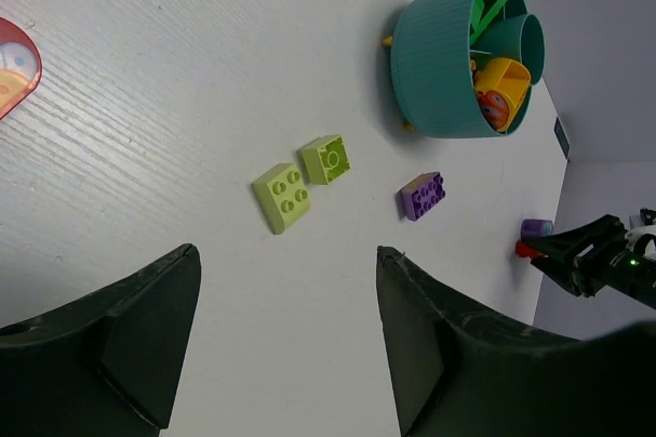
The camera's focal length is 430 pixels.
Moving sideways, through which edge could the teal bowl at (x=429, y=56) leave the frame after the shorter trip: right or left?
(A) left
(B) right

(B) right

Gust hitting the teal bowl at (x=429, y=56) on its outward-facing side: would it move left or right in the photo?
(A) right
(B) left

(B) left

